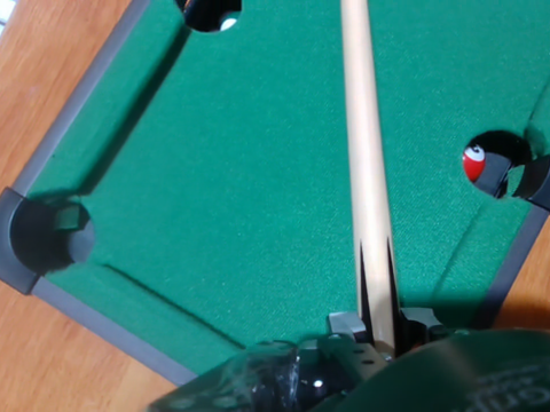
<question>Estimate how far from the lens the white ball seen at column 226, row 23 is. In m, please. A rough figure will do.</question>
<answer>About 0.30m.</answer>
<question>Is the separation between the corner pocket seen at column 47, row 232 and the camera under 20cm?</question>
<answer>nope</answer>
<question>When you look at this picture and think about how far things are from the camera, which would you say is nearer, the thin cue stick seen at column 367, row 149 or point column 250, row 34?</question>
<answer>That's the thin cue stick seen at column 367, row 149.</answer>
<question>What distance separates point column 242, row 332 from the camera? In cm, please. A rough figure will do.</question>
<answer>About 26cm from the camera.</answer>
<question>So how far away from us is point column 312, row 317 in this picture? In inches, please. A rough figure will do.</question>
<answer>Its depth is about 10in.</answer>
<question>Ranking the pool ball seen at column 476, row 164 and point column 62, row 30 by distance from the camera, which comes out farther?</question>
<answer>Point column 62, row 30 is the farther one.</answer>
